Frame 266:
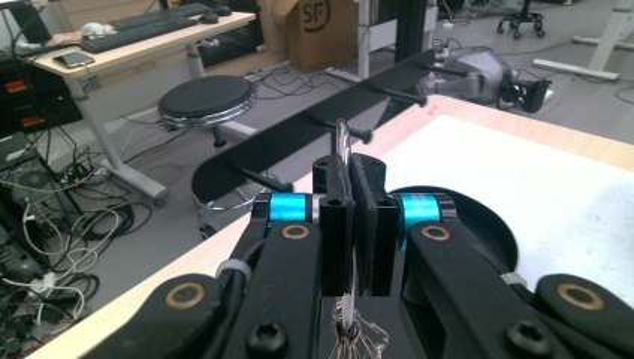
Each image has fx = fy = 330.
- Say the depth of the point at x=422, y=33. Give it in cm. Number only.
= 124.6
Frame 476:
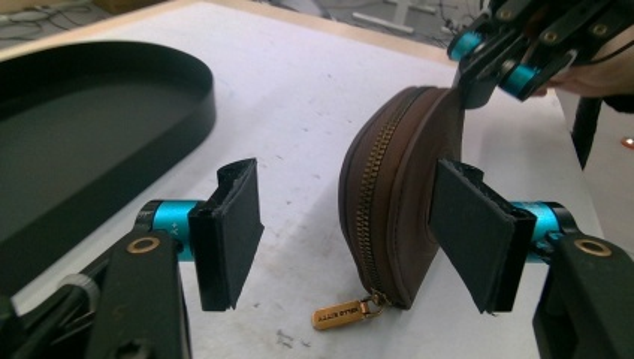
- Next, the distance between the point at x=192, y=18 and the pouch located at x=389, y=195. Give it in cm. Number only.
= 42.8
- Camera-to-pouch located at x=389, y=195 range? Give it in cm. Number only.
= 11.6
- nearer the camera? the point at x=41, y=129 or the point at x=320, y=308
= point at x=320, y=308
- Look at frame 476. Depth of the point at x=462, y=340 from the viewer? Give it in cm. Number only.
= 15.5
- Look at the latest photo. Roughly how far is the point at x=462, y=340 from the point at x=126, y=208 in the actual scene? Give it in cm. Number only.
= 19.5
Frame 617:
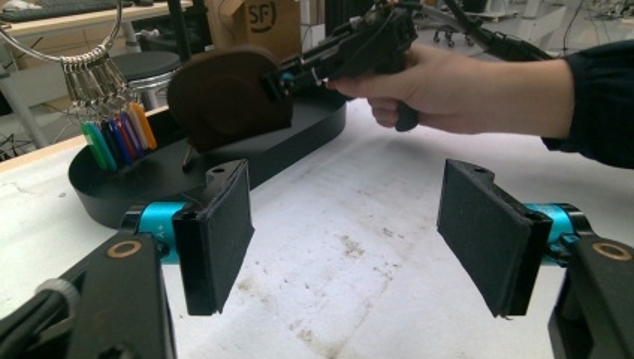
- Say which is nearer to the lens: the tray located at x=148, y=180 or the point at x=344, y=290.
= point at x=344, y=290
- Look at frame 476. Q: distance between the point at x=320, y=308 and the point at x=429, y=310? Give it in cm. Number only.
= 5.6
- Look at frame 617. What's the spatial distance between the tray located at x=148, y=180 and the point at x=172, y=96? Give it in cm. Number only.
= 8.2
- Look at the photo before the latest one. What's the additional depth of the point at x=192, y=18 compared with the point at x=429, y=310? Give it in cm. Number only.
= 26.4
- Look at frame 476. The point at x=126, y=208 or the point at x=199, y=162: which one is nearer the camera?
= point at x=126, y=208
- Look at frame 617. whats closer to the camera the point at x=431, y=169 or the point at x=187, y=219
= point at x=187, y=219
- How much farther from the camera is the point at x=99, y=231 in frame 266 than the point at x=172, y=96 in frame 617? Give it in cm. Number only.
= 103.1
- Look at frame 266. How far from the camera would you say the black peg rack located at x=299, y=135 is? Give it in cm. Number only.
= 20.2
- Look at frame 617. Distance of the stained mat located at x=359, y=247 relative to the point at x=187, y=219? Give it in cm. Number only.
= 16.9
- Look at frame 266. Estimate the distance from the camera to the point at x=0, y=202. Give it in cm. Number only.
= 108.7
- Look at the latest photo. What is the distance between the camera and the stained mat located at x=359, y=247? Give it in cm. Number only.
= 22.8
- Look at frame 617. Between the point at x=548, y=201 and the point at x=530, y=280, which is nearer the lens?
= point at x=530, y=280
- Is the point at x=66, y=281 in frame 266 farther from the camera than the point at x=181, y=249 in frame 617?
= Yes.
